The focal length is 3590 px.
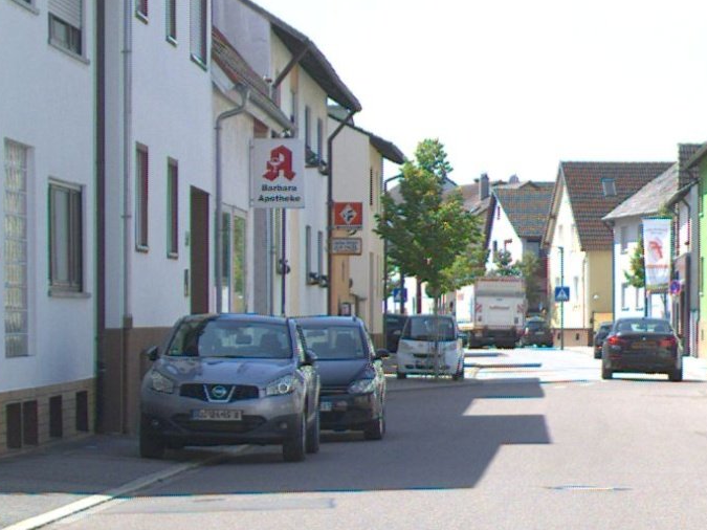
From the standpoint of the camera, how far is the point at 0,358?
36.4 meters

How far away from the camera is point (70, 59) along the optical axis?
130 feet

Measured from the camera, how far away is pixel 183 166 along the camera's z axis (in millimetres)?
47806

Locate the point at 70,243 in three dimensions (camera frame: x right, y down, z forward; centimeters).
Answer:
(-309, -23, 3954)

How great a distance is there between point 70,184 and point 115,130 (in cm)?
361

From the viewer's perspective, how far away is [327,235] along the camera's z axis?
77727 mm

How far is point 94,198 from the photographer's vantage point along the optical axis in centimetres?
4440

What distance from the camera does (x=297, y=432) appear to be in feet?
126

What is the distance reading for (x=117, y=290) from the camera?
43.2 metres

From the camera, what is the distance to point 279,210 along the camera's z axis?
6474 cm

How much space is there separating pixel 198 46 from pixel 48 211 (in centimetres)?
1181

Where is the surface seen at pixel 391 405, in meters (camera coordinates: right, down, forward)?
(0.48, 1.77, 45.39)

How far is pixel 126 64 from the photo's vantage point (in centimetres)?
4398

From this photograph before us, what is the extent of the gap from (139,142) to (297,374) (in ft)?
21.3

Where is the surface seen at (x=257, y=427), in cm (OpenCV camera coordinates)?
(-103, 173, 3854)
